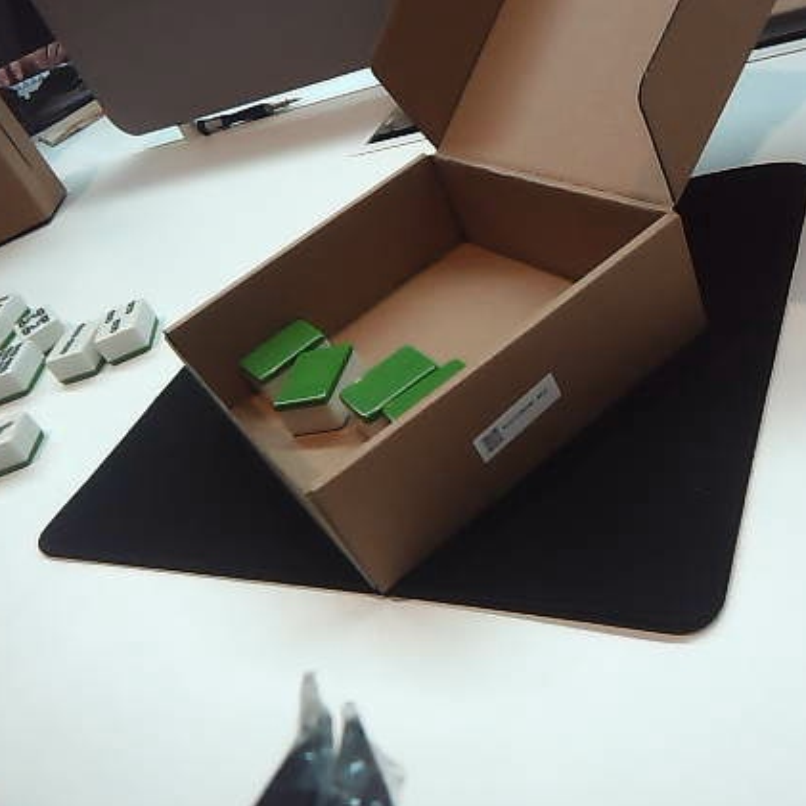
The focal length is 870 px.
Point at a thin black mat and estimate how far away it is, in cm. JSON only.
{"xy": [632, 492], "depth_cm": 33.0}
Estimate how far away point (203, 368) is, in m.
0.475
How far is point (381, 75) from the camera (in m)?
0.474
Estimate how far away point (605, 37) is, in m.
0.426
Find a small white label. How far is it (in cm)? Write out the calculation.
Position in the image: (517, 418)
Endpoints: (476, 454), (556, 383)
Size in the image = √((556 - 476)² + (454 - 383)²) = 107 px
Physical size ≈ 4.3 cm
Distance from the camera = focal length · physical size / size in the image = 870 · 4.3 / 107 = 35.0 cm
